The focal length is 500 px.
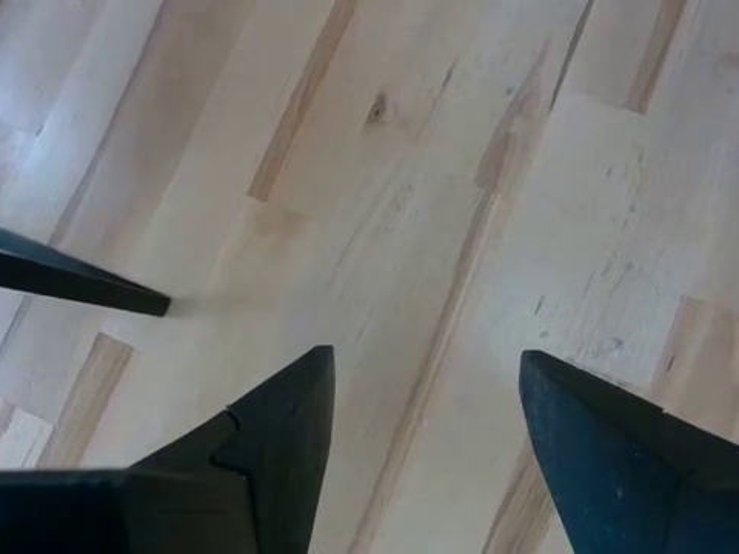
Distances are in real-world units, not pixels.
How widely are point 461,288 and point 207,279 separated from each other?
0.426ft

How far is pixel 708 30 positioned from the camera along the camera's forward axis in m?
0.24

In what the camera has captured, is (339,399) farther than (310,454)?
Yes

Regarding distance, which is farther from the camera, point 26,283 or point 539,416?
point 26,283

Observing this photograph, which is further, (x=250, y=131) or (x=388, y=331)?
(x=250, y=131)

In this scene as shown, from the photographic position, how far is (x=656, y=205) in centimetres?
23.5

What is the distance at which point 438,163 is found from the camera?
25.3 cm

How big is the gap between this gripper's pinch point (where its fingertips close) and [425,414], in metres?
0.13

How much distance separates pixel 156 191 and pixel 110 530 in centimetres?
26.3

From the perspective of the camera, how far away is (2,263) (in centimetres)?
16.1

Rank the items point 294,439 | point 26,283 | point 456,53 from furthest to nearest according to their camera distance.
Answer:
point 456,53, point 26,283, point 294,439

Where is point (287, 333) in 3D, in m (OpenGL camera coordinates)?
(-0.041, -0.028, -0.250)

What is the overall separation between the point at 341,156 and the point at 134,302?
4.84 inches

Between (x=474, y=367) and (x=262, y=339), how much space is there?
0.10 m

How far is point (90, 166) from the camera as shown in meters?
0.28

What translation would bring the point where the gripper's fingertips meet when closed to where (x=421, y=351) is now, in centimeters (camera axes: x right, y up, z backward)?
(1.2, -1.6, -13.0)

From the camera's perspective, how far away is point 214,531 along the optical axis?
0.05m

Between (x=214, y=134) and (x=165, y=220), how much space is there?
0.05m

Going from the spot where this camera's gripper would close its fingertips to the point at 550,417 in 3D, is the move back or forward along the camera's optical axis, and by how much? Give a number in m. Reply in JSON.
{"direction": "back", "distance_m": 0.019}

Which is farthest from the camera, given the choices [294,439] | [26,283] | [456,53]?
[456,53]

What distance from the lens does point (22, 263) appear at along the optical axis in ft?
0.55

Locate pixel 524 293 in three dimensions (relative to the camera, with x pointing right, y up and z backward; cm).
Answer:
(7.4, -0.8, -23.7)

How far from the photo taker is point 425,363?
0.24 m

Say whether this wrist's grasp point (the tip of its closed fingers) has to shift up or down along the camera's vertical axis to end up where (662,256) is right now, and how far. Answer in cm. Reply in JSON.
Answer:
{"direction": "up", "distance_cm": 3.0}

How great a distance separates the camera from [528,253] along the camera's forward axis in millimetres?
240

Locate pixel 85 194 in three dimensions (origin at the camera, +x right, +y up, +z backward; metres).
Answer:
(-0.156, 0.045, -0.277)

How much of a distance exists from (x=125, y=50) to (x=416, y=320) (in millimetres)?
227
